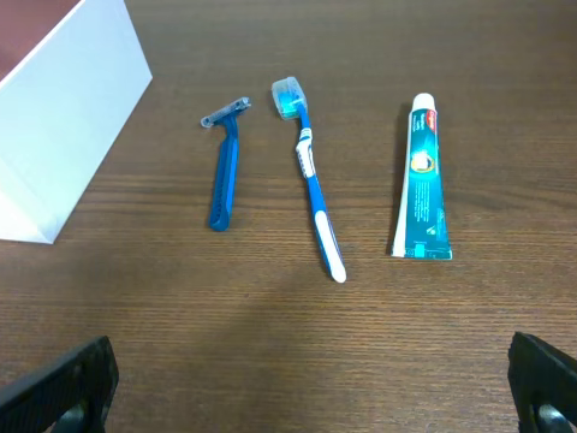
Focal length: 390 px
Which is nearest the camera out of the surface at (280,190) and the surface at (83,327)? surface at (83,327)
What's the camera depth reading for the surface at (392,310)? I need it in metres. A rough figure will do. 0.22
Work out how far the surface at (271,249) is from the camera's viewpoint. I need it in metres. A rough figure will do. 0.25
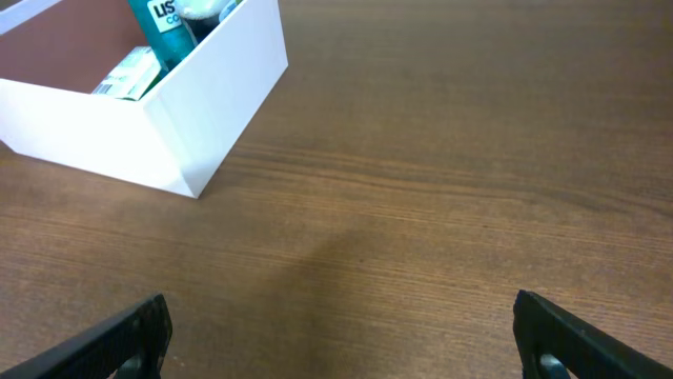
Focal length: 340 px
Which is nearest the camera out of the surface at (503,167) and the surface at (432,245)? surface at (432,245)
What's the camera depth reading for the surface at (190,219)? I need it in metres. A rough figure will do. 0.26
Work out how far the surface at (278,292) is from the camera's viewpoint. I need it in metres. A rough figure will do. 0.22
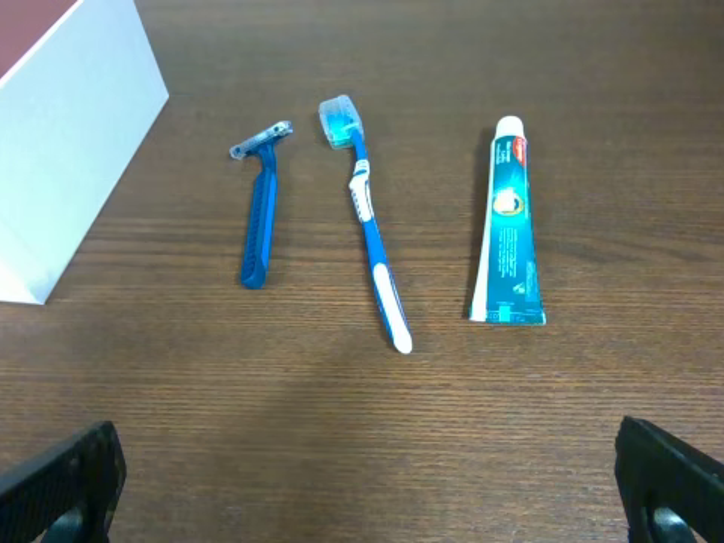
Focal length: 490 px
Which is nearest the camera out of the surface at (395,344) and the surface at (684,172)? surface at (395,344)
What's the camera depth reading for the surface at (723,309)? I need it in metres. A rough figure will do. 0.25
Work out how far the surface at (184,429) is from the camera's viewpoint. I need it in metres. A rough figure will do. 0.22
